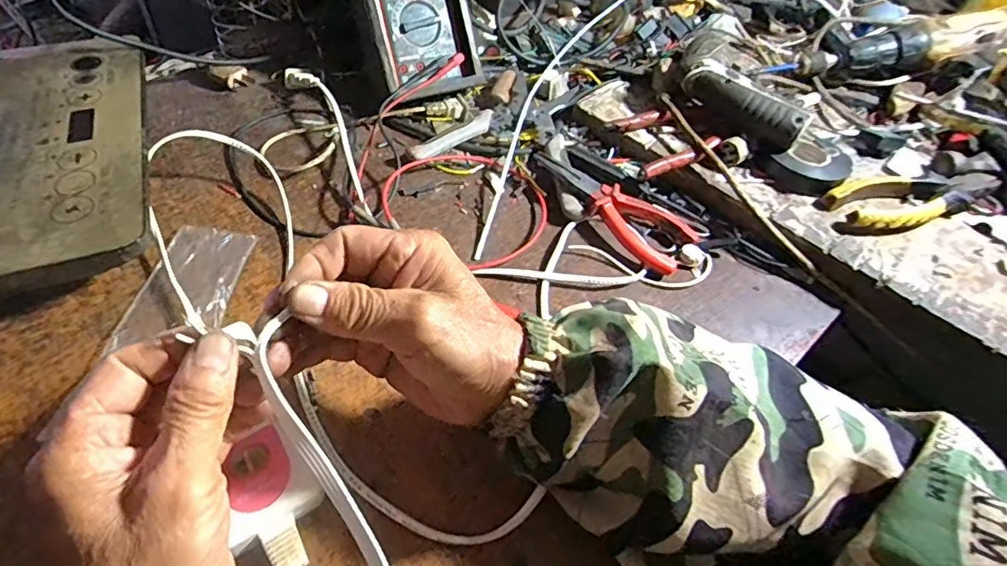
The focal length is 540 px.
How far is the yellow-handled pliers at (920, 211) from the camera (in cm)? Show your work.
Edge pixels: (819, 199), (991, 194)
Real size across the view: about 14.4 cm
Size in pixels = sqrt((991 - 819)^2 + (199 - 194)^2) = 172 px
Distance from the camera = focal length * real size / size in pixels = 540 * 14.4 / 172 = 45.2 cm
